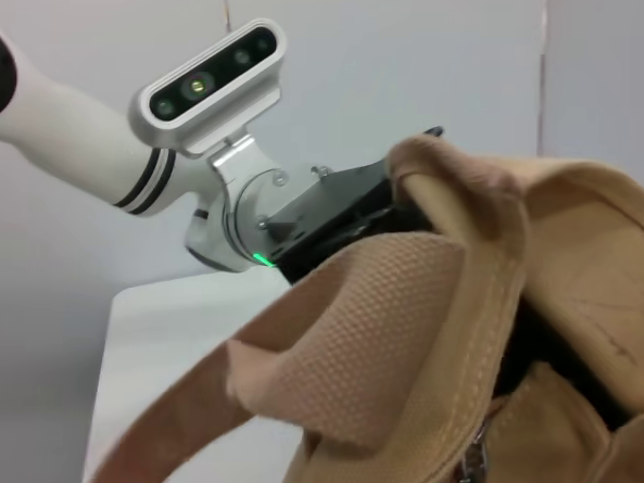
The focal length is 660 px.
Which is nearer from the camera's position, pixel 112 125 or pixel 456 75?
pixel 112 125

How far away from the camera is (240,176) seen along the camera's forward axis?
0.30 meters

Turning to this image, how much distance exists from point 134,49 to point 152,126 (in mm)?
503

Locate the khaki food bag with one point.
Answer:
[546, 301]

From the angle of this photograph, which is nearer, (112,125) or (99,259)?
(112,125)

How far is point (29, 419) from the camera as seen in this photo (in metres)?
0.86

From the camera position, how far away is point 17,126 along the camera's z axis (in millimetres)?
368

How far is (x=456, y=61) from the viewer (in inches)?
31.77

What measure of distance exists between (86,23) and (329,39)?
0.873 feet

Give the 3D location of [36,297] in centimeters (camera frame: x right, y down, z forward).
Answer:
(-33.6, 6.6, 78.9)

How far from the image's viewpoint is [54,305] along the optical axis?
797 millimetres

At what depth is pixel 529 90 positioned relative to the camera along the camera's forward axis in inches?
33.13

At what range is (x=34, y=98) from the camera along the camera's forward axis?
0.37 m

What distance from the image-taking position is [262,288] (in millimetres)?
780

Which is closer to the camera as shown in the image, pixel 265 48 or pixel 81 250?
pixel 265 48

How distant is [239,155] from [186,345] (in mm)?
411

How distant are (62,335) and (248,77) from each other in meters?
0.63

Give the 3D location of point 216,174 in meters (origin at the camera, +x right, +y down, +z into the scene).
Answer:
(-0.049, -0.032, 0.309)
